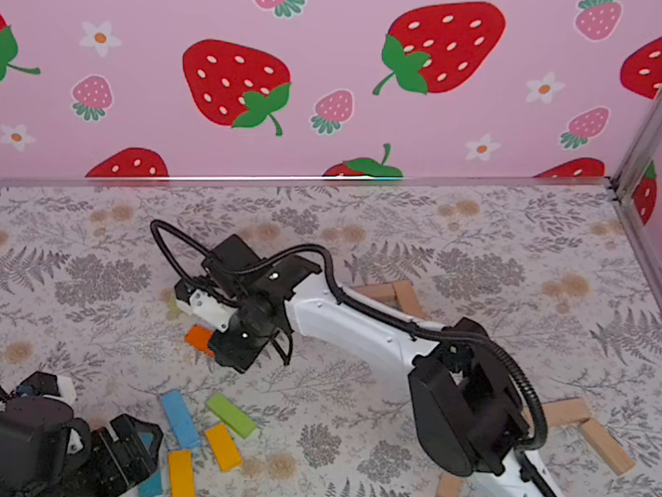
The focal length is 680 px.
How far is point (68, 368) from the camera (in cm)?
99.8
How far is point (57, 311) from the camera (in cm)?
106.0
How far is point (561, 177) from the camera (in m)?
1.276
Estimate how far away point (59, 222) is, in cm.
117.4
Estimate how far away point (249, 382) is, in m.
0.978
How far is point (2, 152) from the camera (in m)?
1.198
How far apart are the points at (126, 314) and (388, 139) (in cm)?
54.2
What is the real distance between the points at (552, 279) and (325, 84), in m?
0.488
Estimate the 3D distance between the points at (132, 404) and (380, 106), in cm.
62.9
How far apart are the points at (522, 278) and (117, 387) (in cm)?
66.0
